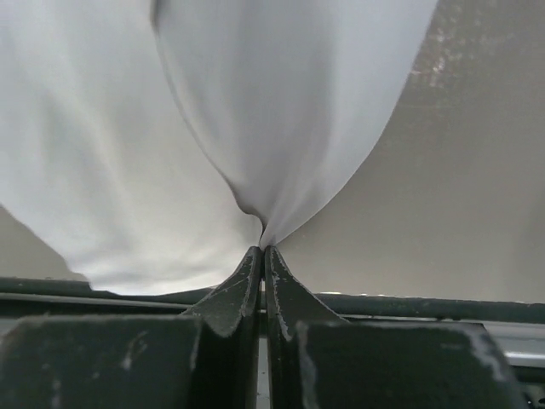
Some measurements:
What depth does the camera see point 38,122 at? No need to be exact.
about 13 cm
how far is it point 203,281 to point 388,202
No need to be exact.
about 10 cm
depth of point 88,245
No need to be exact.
about 17 cm
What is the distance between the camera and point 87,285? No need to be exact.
about 20 cm
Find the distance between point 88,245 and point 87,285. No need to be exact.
about 5 cm
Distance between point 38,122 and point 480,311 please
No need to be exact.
about 22 cm
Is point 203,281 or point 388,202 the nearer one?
point 388,202
